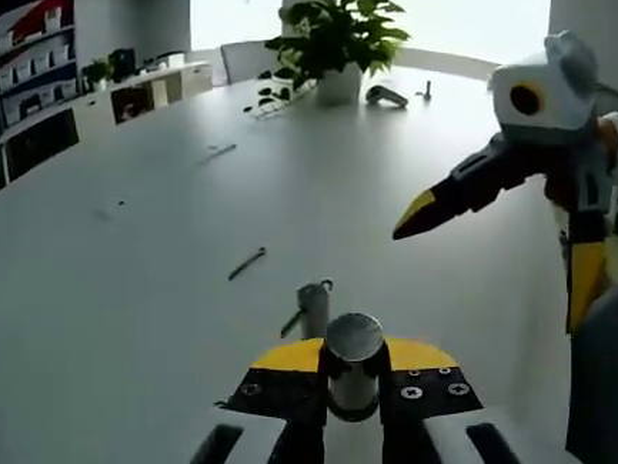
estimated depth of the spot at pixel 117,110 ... 2.977 m
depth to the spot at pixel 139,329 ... 0.234 m
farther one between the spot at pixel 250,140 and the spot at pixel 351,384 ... the spot at pixel 250,140
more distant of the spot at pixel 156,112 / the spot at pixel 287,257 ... the spot at pixel 156,112
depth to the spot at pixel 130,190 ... 0.444 m
